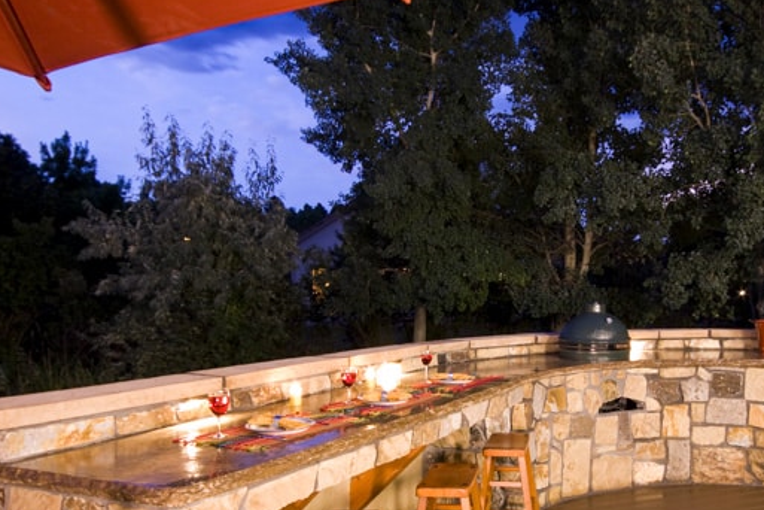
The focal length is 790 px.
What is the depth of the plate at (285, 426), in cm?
293.5
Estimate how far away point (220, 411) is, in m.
2.78
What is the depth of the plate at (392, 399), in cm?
363.1
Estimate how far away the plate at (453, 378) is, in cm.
437.5
